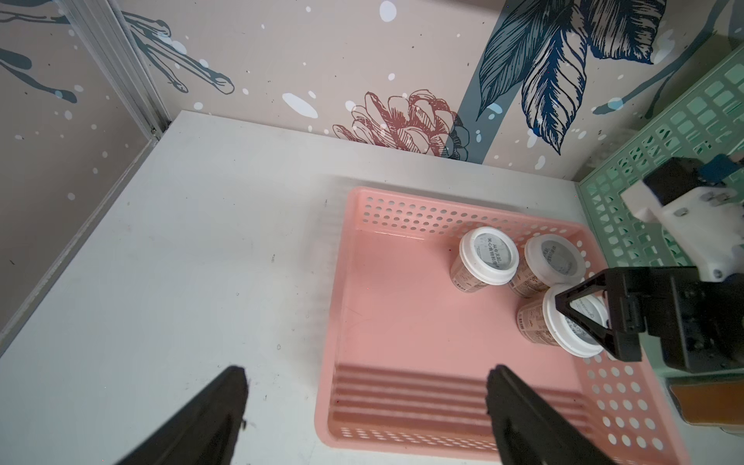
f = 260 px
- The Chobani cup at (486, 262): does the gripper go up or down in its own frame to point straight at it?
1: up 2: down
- 2
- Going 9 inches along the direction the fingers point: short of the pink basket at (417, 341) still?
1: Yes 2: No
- 2
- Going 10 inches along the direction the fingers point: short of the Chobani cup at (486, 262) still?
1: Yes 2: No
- 2
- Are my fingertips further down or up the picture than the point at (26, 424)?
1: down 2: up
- 2
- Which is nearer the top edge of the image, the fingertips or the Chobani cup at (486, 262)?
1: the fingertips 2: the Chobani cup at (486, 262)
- 2
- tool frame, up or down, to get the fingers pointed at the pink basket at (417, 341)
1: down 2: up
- 1
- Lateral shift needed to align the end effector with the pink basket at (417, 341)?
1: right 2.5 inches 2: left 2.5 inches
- 1
